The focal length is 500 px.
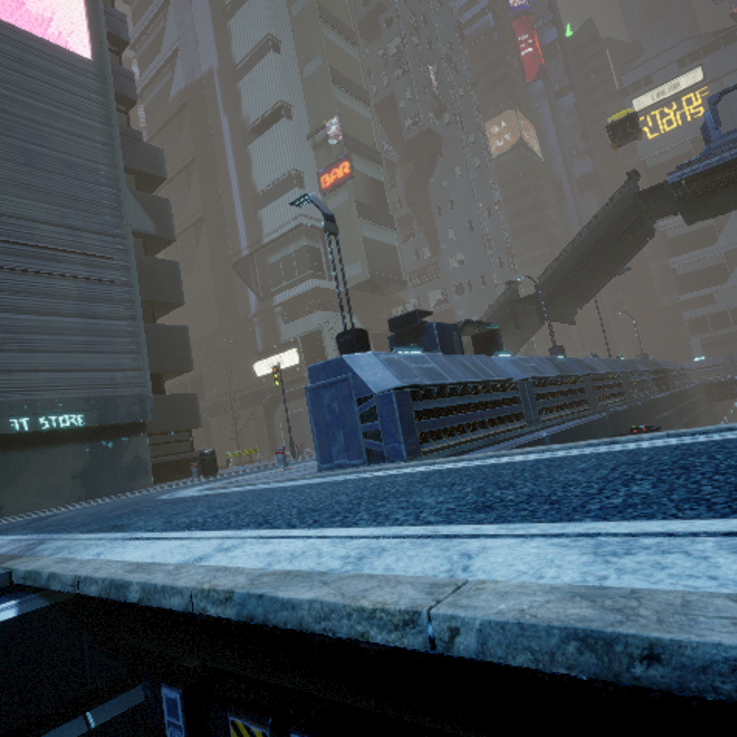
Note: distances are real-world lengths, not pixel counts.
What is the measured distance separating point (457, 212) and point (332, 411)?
47888mm

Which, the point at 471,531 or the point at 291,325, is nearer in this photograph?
the point at 471,531

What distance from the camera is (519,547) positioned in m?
2.03

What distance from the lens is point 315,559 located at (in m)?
2.45

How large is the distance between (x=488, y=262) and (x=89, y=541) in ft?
165

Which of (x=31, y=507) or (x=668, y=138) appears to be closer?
(x=31, y=507)

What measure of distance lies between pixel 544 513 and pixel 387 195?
4431 cm

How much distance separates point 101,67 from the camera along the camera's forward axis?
684 inches

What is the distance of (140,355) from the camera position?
52.9 feet

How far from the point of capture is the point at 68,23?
63.9ft

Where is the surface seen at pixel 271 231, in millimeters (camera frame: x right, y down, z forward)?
(-7981, -11193, 40055)

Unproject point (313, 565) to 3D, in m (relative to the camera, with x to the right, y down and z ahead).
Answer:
(-0.27, 0.95, 2.37)

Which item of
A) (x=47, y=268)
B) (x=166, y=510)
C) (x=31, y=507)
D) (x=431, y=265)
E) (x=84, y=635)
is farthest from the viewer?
(x=431, y=265)

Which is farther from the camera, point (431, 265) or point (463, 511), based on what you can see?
point (431, 265)

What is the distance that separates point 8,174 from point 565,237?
8099 centimetres

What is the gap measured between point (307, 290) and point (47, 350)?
24420 mm

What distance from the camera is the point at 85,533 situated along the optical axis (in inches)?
213

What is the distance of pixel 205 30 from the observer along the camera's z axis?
45.4 metres

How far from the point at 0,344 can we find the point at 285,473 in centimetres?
897

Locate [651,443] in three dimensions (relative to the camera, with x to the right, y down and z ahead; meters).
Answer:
(2.60, 0.70, 4.78)

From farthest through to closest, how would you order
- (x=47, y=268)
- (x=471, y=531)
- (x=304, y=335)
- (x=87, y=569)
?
(x=304, y=335) > (x=47, y=268) > (x=87, y=569) > (x=471, y=531)

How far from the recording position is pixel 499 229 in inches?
2217

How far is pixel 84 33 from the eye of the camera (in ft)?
61.4
